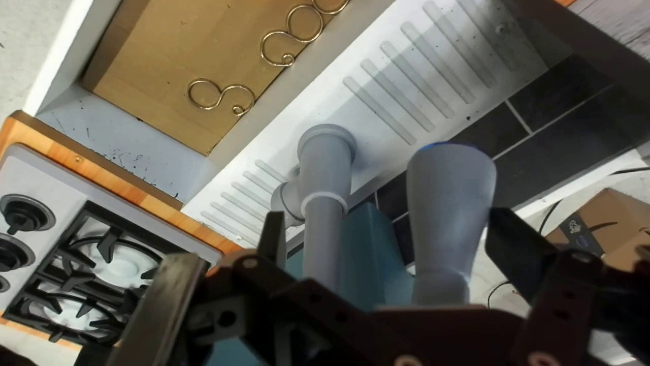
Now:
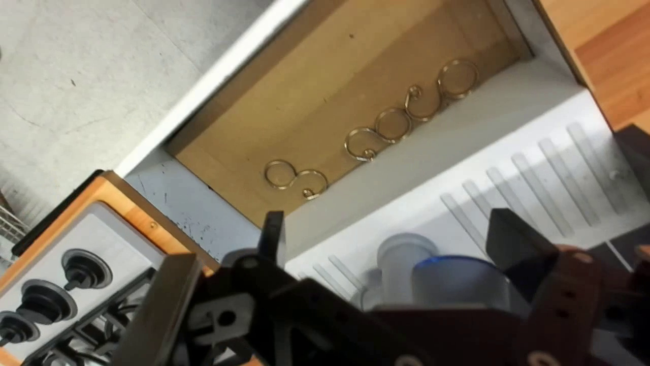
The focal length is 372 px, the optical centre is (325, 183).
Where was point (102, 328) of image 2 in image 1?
[61, 266]
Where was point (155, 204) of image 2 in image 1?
[78, 139]
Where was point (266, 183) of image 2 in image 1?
[194, 106]
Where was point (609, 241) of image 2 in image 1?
[509, 100]
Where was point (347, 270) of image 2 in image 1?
[274, 171]
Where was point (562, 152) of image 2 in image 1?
[447, 13]
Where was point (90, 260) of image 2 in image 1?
[27, 203]
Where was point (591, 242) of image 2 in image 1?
[493, 105]
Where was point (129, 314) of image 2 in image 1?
[82, 250]
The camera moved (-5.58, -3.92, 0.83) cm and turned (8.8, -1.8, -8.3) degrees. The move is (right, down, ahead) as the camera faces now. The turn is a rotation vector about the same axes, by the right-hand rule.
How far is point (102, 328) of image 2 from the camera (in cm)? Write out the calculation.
Match in image 1: (61, 266)
Lens distortion: small
Corrected for the turn = (61, 266) rotated by (-8.8, 1.8, 8.3) degrees = (55, 286)
Parallax in x = 55 - 102 = -47 px
Pixels from centre = 55 - 325 = -270 px
Depth = (focal length × move right - pixels from centre × move ahead) / parallax = (372 × (-5.58) - (-270) × 0.83) / (-47) = (-2075.76 - (-224.1)) / (-47) = -1851.66 / (-47) = 39.4 cm
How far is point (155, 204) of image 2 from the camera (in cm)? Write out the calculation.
Match in image 1: (78, 139)
Lens distortion: small
Corrected for the turn = (78, 139) rotated by (-8.8, 1.8, 8.3) degrees = (102, 163)
Parallax in x = 102 - 155 = -53 px
Pixels from centre = 102 - 325 = -223 px
Depth = (focal length × move right - pixels from centre × move ahead) / parallax = (372 × (-5.58) - (-223) × 0.83) / (-53) = (-2075.76 - (-185.09)) / (-53) = -1890.67 / (-53) = 35.7 cm
